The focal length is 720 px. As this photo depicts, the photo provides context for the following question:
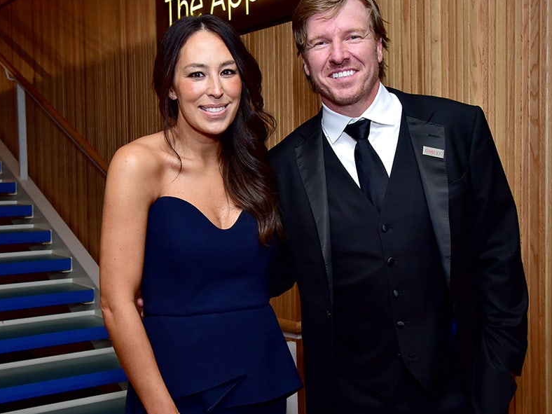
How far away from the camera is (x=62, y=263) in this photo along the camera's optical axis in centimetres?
465

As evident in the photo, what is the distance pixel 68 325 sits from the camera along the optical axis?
4.12 meters

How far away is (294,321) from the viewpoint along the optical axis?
128 inches

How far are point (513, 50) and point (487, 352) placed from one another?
1253 mm

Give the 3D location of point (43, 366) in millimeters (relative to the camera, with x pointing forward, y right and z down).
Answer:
(3845, -1259, 860)

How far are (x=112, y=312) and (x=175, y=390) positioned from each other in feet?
0.84

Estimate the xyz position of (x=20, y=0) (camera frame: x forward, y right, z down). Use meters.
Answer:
(6.52, -2.34, -1.90)

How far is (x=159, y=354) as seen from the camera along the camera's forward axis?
1.80 m

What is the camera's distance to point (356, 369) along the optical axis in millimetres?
1853

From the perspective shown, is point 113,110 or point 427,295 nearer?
point 427,295

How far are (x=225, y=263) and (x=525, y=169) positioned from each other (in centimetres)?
134

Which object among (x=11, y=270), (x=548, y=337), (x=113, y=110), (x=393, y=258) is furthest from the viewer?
(x=113, y=110)

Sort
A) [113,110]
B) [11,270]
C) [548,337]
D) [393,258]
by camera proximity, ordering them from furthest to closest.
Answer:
[113,110]
[11,270]
[548,337]
[393,258]

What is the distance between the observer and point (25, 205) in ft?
16.6

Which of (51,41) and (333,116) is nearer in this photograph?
(333,116)

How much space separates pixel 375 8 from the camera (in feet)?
6.14

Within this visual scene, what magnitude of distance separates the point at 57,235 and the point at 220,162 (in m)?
3.16

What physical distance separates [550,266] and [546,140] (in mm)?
466

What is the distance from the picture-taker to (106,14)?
522 centimetres

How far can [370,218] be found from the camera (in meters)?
1.81

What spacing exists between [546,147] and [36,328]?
9.33ft

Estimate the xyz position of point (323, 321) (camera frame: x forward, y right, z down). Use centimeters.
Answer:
(185, 12, 29)

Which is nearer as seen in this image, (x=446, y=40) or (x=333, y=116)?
(x=333, y=116)
